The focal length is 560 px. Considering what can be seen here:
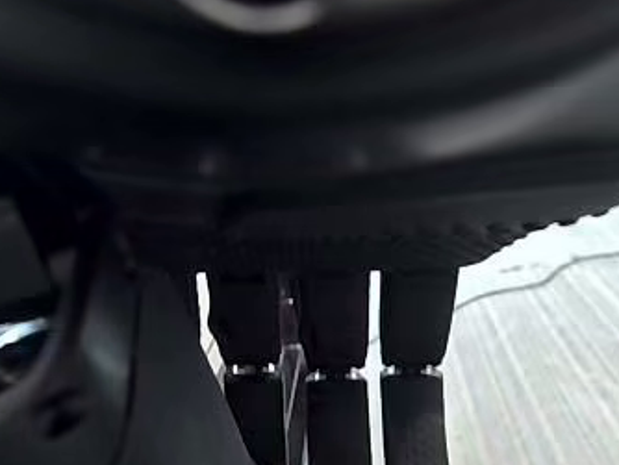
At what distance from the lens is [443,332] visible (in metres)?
0.136

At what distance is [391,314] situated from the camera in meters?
0.135

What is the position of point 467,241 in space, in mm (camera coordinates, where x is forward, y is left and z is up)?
(75, -21, -1)

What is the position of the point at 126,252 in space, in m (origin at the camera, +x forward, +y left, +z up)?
(0.057, 0.018, -0.002)

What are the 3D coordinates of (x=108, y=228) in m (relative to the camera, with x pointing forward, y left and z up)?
(0.055, 0.019, 0.000)

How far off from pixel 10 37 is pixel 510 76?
41 mm

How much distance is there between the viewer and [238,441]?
0.251 ft

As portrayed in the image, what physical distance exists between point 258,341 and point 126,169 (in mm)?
87

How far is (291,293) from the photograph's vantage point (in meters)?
0.145

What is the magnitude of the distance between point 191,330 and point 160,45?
3.2cm

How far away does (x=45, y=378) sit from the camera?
4.5 cm

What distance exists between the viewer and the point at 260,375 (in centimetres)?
12.8

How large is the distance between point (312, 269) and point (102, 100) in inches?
1.55

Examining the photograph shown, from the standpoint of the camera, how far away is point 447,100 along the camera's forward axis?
0.171 ft

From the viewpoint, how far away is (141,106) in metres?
0.049

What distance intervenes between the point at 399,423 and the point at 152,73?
0.110 m

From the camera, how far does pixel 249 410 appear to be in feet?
0.417
